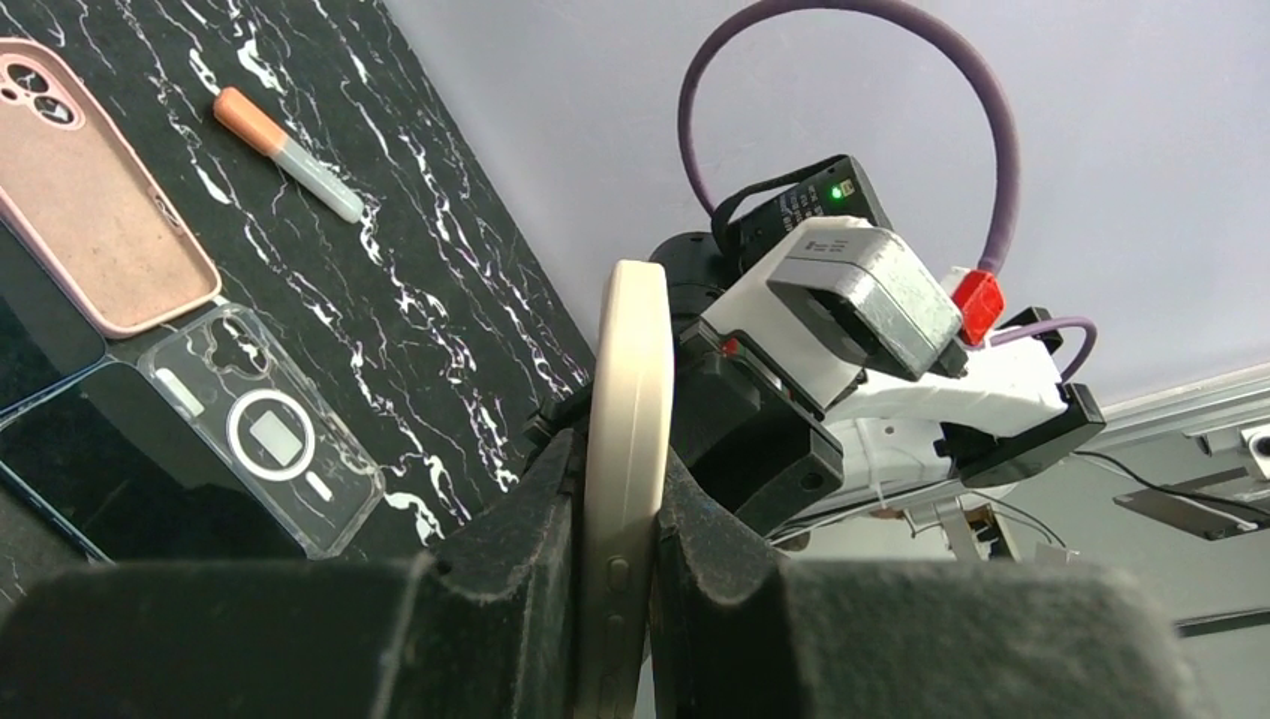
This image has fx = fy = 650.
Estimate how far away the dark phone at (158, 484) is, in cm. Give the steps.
Real size ~ 7.0 cm
Opposite edges: (89, 550), (202, 444)
Size in the image = sqrt((202 - 89)**2 + (550 - 444)**2) = 155 px
Distance from the camera = focal length * real size / size in the image = 650 * 7.0 / 155 = 29.4 cm
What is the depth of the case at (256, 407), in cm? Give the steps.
Real size ~ 15.3 cm
Opposite edges: (184, 328), (361, 523)
Size in the image = sqrt((361 - 184)**2 + (523 - 328)**2) = 263 px
Distance from the camera = focal length * real size / size in the image = 650 * 15.3 / 263 = 37.8 cm
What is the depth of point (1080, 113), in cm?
61.6
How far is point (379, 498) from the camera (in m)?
0.43
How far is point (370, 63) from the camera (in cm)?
60.0
